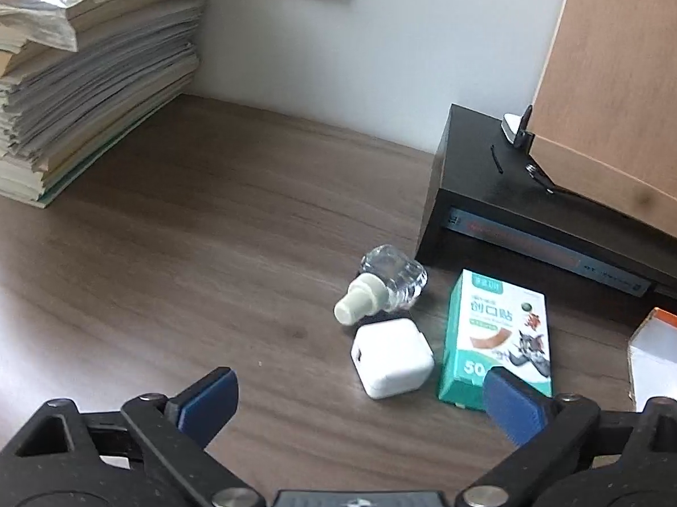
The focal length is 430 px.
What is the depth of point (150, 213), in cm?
34.0
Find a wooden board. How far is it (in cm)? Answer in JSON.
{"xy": [676, 103], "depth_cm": 28.8}
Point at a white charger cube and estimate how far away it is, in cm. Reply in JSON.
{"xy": [391, 355], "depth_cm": 25.6}
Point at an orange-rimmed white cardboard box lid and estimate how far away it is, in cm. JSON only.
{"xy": [669, 353], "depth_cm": 32.4}
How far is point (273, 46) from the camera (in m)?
0.469
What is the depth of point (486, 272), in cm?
37.2
